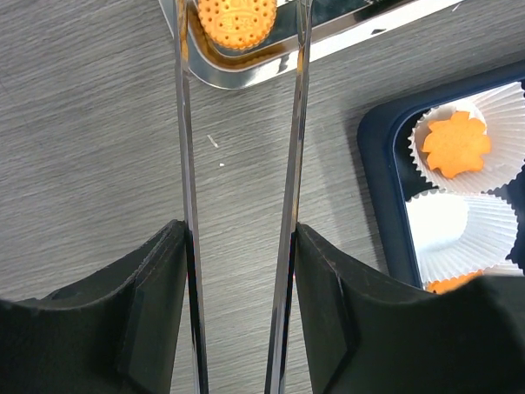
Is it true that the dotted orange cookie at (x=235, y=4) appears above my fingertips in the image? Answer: yes
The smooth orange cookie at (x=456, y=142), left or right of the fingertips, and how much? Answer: right by 13.9 cm
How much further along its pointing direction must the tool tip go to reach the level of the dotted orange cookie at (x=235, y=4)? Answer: 13.7 cm
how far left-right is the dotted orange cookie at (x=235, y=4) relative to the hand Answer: left by 0.3 cm
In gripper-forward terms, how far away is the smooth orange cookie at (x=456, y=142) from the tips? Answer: 8.0 cm
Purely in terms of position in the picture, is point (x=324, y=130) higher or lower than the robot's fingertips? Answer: higher
